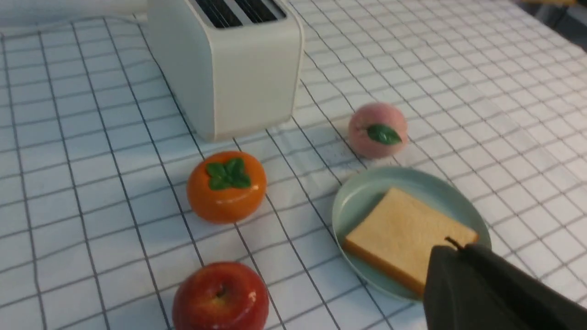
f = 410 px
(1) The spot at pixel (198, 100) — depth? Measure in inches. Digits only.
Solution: 18.1
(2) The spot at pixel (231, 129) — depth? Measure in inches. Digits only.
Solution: 19.4
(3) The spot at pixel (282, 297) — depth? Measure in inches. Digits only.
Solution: 16.2
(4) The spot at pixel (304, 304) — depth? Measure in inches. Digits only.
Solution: 16.2
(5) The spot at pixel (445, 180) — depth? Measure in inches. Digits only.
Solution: 21.5
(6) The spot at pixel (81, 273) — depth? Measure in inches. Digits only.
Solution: 15.5
